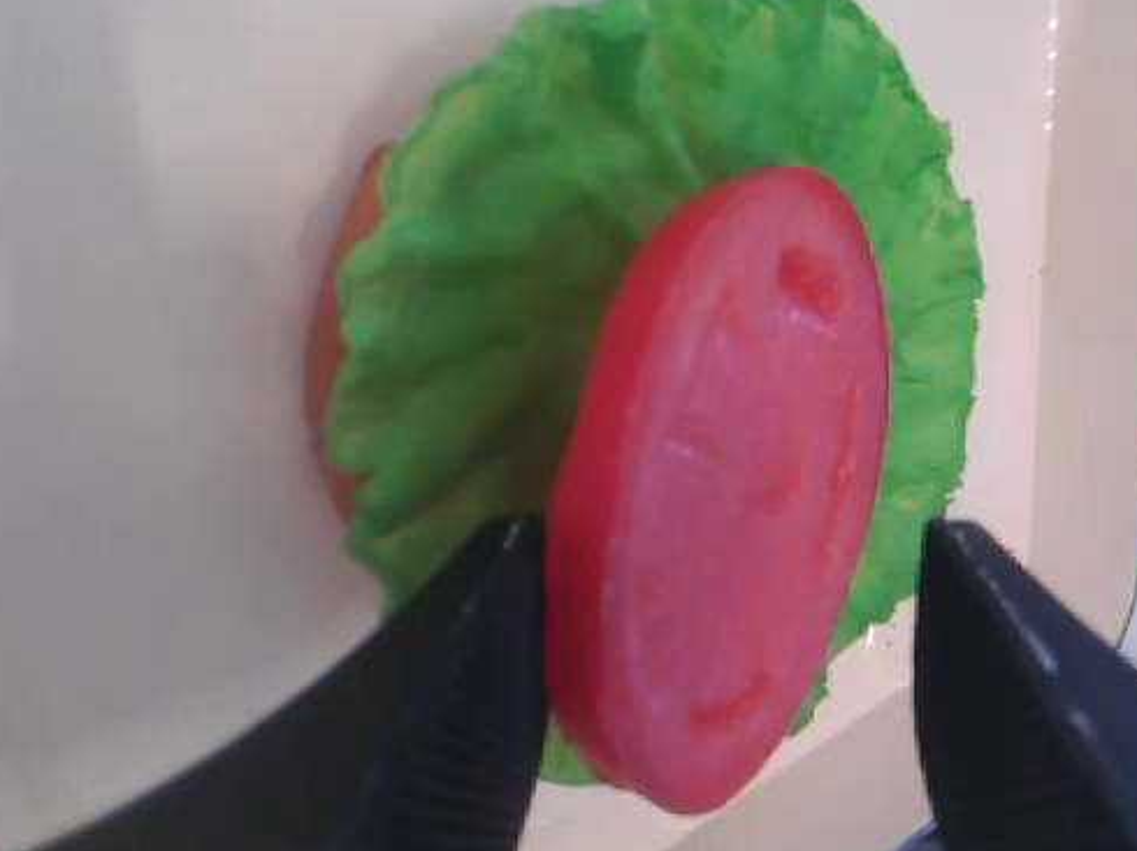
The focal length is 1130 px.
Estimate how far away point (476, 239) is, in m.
0.135
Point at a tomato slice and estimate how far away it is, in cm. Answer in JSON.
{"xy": [722, 478], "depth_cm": 12.3}
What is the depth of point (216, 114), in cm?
13.1
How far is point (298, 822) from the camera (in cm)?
6.6
